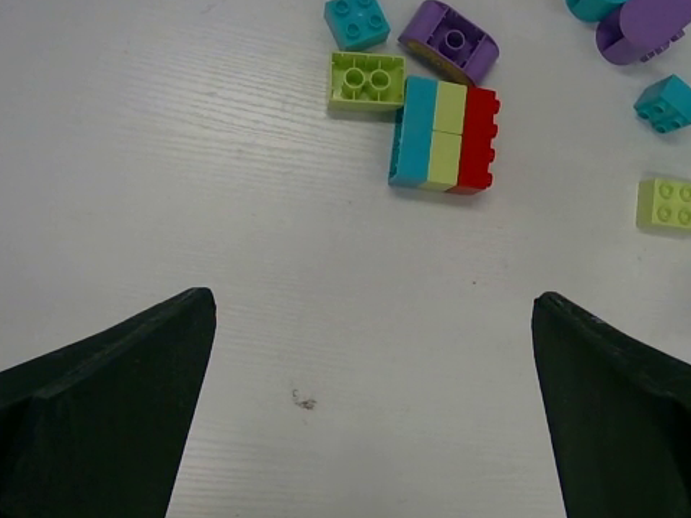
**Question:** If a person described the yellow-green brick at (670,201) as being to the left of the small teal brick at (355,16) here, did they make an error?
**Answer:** yes

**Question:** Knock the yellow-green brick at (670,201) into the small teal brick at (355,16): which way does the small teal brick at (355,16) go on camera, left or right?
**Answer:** left

